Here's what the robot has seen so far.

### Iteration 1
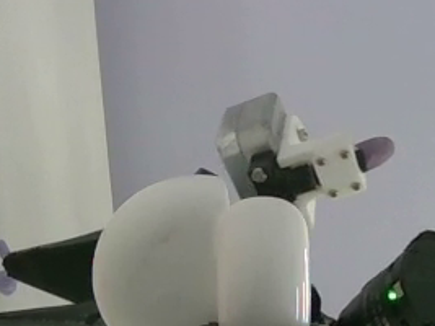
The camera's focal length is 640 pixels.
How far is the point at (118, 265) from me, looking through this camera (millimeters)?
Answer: 159 millimetres
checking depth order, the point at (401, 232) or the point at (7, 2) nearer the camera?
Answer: the point at (7, 2)

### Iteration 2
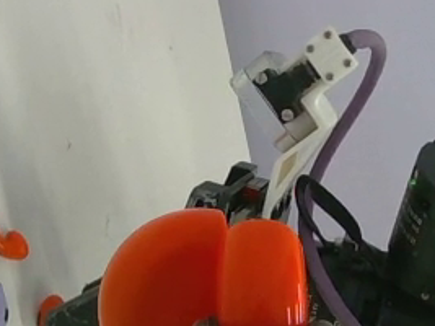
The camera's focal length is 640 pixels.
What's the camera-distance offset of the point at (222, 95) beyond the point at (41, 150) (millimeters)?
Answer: 341 millimetres
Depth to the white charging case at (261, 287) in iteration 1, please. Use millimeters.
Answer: 128 millimetres
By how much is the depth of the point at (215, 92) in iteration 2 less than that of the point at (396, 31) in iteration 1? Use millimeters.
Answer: 110 millimetres
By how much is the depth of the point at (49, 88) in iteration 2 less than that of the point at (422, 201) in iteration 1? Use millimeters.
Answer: 439 millimetres
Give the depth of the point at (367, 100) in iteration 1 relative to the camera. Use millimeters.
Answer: 833 millimetres
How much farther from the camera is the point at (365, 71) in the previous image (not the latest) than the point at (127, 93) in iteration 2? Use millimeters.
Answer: 319 millimetres
